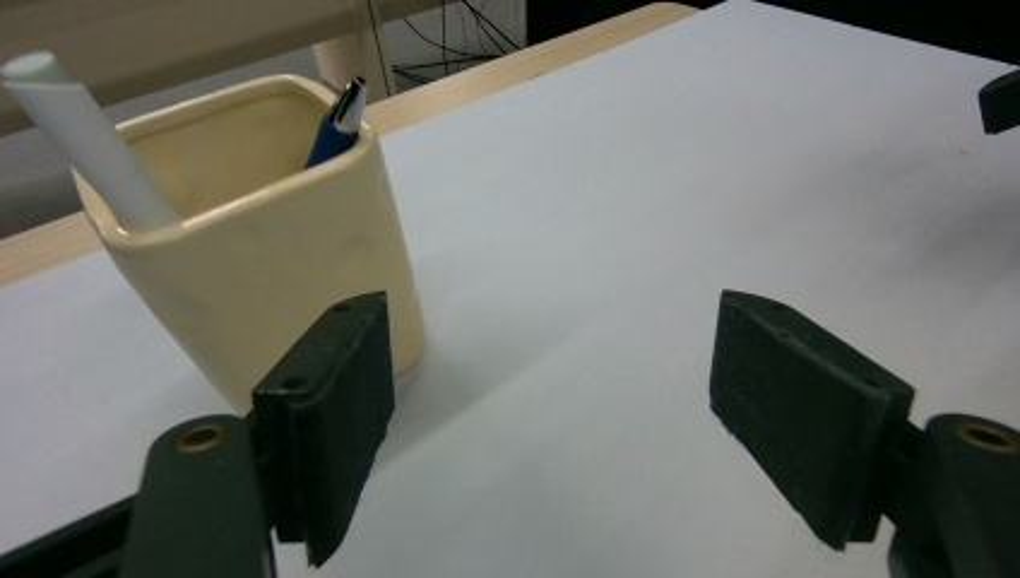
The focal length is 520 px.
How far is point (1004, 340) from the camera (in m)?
0.231
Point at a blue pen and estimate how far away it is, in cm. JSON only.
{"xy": [337, 119], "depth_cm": 15.5}
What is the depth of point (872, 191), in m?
0.312
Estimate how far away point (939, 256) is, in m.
0.270
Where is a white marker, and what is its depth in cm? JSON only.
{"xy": [75, 138], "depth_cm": 11.6}
